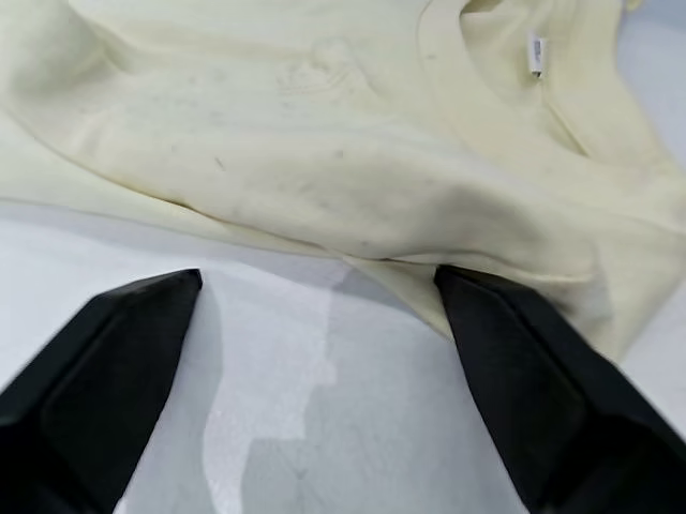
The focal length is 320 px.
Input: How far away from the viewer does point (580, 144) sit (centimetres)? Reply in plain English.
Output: From where the picture was taken, point (580, 144) is about 10.5 centimeters away.
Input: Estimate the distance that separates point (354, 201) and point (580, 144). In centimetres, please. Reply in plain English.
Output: Measured in 3D, the distance from point (354, 201) to point (580, 144) is 8.2 centimeters.
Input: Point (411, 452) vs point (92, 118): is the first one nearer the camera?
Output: Yes
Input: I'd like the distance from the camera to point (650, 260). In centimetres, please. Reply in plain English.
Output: Point (650, 260) is at a depth of 8.2 centimeters.
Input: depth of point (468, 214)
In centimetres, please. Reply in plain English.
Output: Measured from the camera, point (468, 214) is 7.7 centimeters away.
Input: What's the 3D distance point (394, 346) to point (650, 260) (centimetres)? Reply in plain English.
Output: The direct distance between point (394, 346) and point (650, 260) works out to 6.8 centimeters.
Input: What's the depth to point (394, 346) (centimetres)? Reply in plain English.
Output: The distance between the lens and point (394, 346) is 8.4 centimeters.
